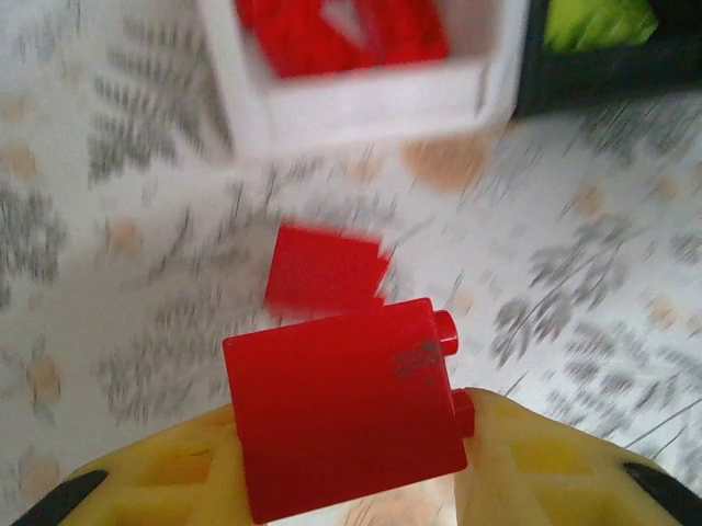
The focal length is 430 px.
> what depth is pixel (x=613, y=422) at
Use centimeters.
18.2 centimeters
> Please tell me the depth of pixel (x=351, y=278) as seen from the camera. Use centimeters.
15.4 centimeters
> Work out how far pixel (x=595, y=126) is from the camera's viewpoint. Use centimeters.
23.2 centimeters
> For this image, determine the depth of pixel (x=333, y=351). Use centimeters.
7.5 centimeters
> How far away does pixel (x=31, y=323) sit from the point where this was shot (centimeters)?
16.5 centimeters
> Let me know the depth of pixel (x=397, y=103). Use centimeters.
17.1 centimeters
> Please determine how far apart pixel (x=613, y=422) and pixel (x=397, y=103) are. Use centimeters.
16.3 centimeters
